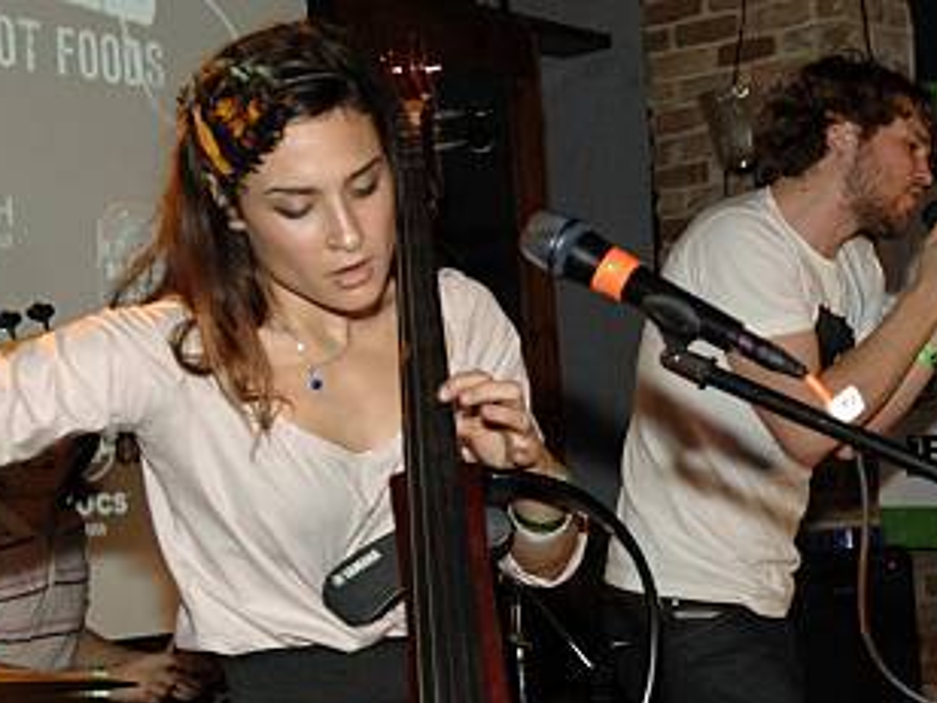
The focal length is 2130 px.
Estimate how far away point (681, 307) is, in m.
1.784
